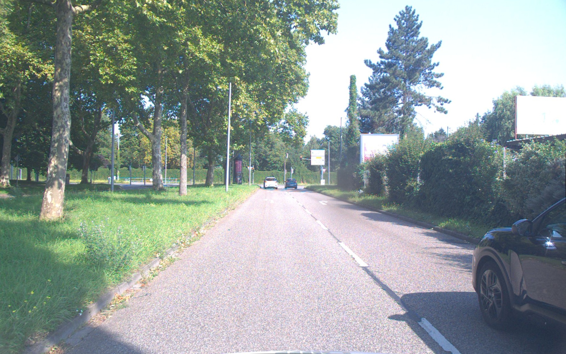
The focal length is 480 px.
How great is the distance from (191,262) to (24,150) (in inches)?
2265

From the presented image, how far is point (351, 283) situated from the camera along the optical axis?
7121mm

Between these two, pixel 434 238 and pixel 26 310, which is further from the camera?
pixel 434 238

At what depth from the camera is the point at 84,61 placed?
25.4 m

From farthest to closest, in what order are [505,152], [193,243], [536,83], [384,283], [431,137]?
1. [536,83]
2. [431,137]
3. [505,152]
4. [193,243]
5. [384,283]

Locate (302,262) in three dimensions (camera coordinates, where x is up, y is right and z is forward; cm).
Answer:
(-152, 27, 860)

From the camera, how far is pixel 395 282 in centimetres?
716

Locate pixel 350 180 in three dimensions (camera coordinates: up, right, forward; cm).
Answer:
(-61, 640, 4812)

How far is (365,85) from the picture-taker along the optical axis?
172 feet

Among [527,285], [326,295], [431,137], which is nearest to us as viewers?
[527,285]

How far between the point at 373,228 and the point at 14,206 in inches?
439

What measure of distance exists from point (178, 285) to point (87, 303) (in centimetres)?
178

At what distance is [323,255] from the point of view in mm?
9482

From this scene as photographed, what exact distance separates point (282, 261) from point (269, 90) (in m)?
38.9

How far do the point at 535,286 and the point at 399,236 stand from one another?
28.9 ft

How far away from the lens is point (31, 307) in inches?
174

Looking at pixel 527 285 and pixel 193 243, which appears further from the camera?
pixel 193 243

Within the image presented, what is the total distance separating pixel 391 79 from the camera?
158 feet

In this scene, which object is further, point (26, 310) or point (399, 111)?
point (399, 111)

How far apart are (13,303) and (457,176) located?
47.2 feet

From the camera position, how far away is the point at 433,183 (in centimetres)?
1804

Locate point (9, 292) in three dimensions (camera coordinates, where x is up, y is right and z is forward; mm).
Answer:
(-1237, -3057, 5224)

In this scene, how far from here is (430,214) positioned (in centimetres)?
1714
